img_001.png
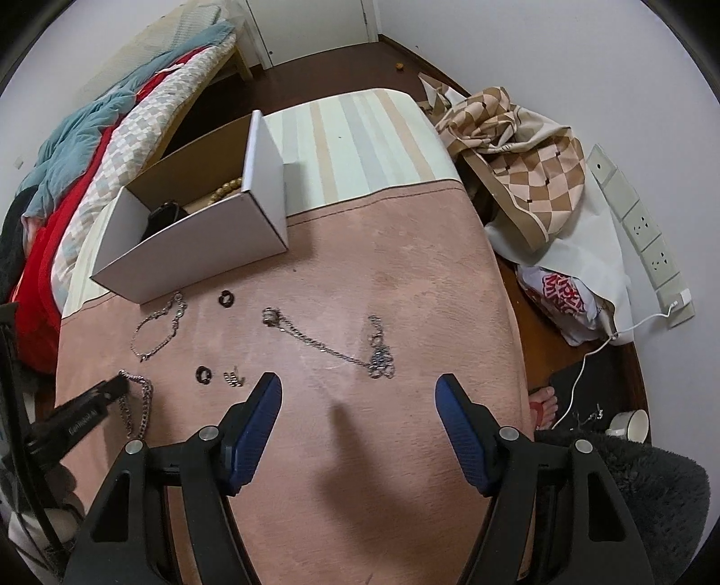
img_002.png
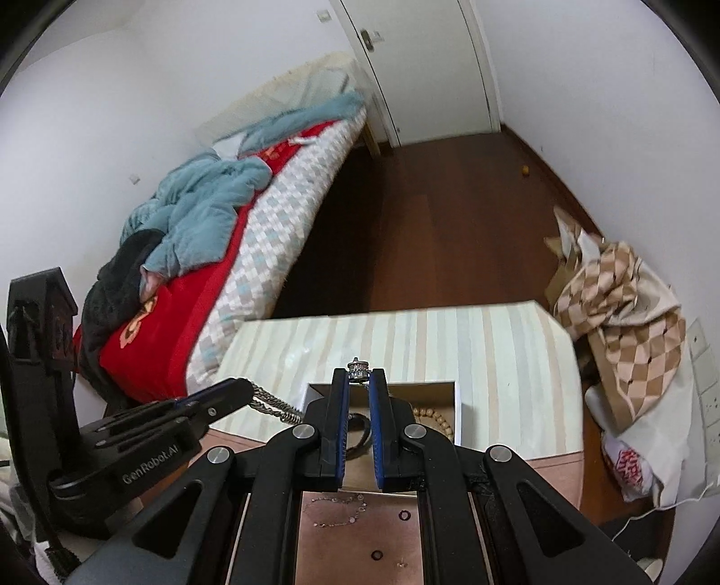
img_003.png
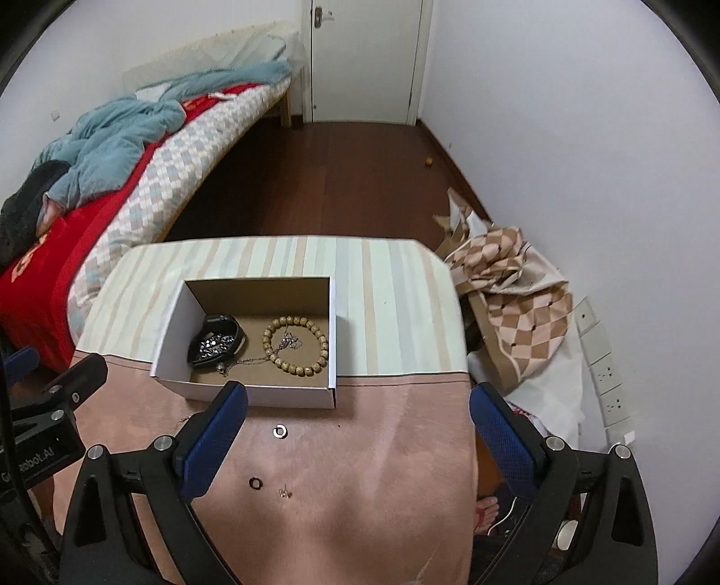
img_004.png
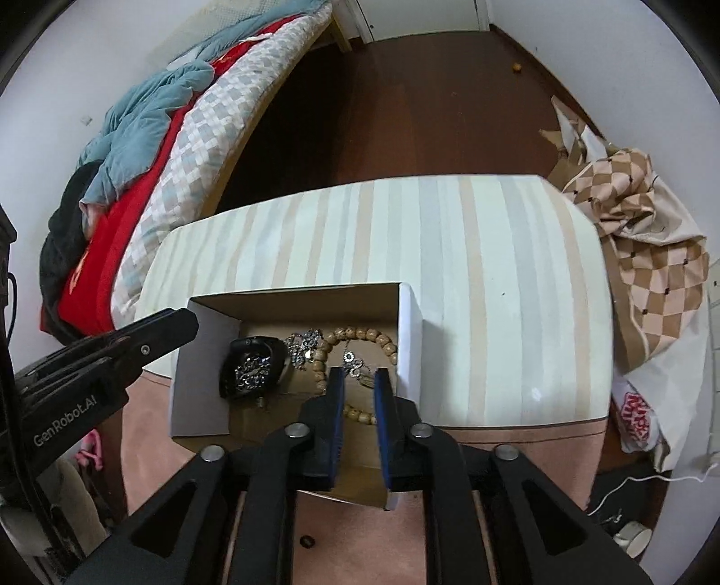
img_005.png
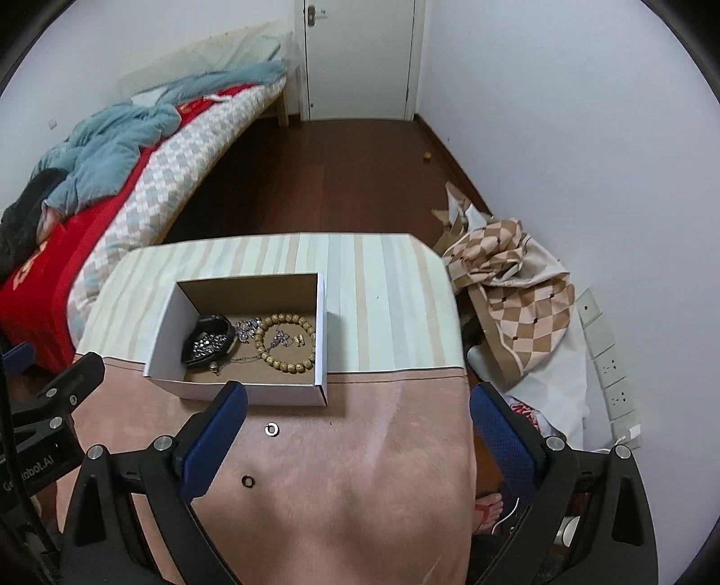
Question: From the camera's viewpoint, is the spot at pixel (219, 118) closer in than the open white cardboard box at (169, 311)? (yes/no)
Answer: No.

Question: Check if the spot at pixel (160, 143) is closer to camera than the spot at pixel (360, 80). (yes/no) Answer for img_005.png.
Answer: Yes.

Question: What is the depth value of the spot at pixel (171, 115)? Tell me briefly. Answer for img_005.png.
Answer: The spot at pixel (171, 115) sits 62.1 centimeters from the camera.

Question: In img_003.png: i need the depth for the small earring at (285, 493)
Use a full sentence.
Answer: The distance from the camera to the small earring at (285, 493) is 21.5 centimeters.

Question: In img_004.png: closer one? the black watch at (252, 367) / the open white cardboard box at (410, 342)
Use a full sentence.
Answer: Looking at the black watch at (252, 367) and the open white cardboard box at (410, 342), the camera sits closer to the open white cardboard box.

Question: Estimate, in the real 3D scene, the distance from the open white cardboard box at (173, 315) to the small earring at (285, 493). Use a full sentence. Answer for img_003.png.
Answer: In the real scene, the open white cardboard box at (173, 315) and the small earring at (285, 493) are separated by 21.1 centimeters, point to point.

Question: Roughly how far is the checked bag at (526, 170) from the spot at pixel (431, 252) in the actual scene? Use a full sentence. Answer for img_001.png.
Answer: The 3D distance between the checked bag at (526, 170) and the spot at pixel (431, 252) comes to 52.3 centimeters.

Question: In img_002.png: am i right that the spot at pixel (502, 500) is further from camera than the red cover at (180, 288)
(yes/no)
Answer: No.

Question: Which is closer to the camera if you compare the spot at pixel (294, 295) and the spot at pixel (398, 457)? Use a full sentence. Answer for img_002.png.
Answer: Comparing the spot at pixel (294, 295) with the spot at pixel (398, 457), the nearer to the camera is the spot at pixel (398, 457).

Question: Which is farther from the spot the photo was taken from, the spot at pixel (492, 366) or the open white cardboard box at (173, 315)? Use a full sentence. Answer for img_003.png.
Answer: Comparing the spot at pixel (492, 366) with the open white cardboard box at (173, 315), the object at greater depth is the spot at pixel (492, 366).

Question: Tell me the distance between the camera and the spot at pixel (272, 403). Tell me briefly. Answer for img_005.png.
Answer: The spot at pixel (272, 403) sits 25.5 centimeters from the camera.

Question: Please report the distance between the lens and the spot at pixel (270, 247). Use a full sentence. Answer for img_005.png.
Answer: Measured from the camera, the spot at pixel (270, 247) is 39.0 centimeters away.

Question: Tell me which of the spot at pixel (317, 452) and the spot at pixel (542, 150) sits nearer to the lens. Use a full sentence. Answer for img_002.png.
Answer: Comparing how far the spot at pixel (317, 452) and the spot at pixel (542, 150) are from the camera, the nearer is the spot at pixel (317, 452).

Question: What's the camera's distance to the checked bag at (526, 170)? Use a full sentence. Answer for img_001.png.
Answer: The range from the camera to the checked bag at (526, 170) is 48.9 centimeters.

